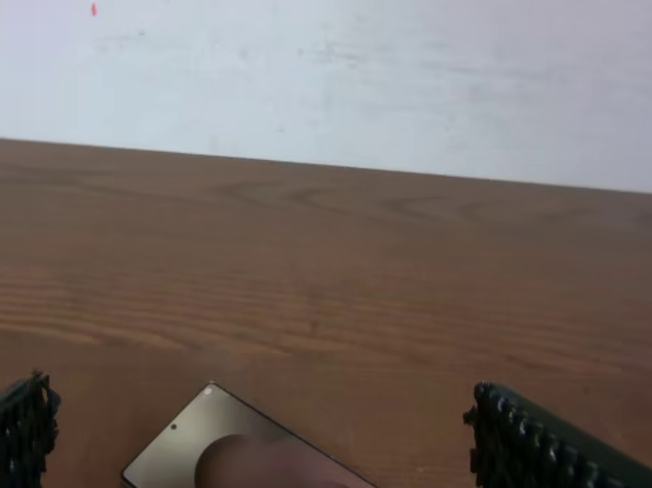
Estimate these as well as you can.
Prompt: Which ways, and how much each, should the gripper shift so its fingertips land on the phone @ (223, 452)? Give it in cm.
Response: 2.6 to the left, 13.9 down and 10.2 forward

